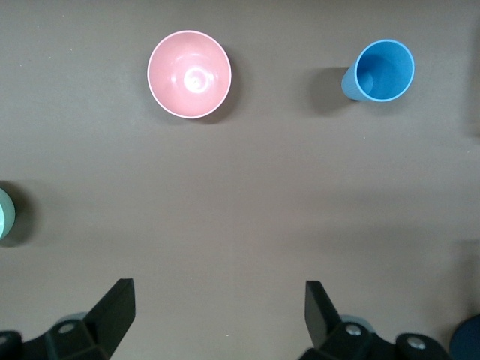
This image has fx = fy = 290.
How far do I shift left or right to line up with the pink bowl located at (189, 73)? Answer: 8 centimetres to the left.
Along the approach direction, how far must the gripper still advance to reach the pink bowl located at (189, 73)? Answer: 37 centimetres from the fingertips.
